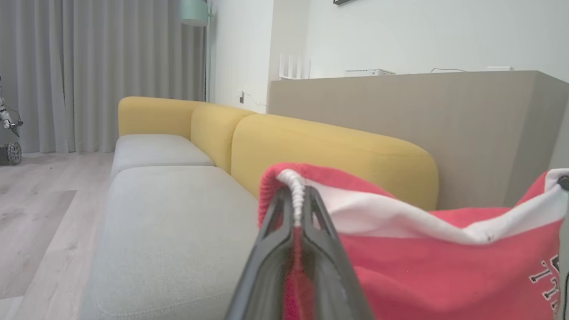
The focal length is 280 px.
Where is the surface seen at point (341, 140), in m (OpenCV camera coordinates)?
(0.172, -0.057, 0.841)

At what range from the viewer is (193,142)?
2.51m

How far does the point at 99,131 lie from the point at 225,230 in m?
3.10

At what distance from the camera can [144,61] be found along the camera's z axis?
10.730 feet

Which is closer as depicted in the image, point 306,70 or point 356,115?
point 356,115

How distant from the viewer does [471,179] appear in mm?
749

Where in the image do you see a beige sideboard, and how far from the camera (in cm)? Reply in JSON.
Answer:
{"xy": [443, 120], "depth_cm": 82.7}

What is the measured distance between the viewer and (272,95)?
6.282 ft

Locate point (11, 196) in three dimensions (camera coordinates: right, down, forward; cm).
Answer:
(-178.7, 23.5, 179.7)

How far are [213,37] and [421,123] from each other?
2.90 metres

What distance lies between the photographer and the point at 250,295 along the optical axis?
6.2cm

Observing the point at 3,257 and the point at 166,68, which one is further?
the point at 166,68

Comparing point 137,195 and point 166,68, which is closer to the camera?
point 137,195

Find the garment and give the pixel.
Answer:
(443, 278)

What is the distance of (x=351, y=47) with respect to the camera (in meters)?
1.59

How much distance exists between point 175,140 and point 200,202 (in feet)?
4.94

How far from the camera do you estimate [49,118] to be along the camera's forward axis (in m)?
2.96

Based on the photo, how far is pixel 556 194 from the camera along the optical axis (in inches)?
7.15

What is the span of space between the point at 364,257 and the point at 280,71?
1.92 meters
